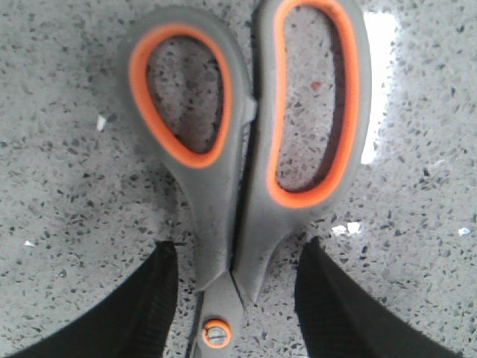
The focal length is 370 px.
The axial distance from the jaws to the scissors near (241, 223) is 0.5 in.
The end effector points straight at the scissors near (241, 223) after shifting 0.0 in right and 0.4 in up.
